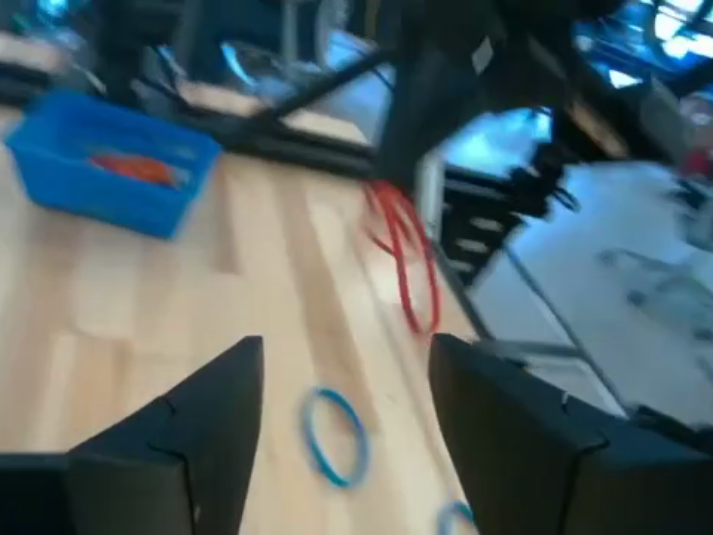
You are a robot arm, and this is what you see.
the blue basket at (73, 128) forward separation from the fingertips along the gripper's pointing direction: 15.0 in.
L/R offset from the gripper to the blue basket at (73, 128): Left 9.3 in.
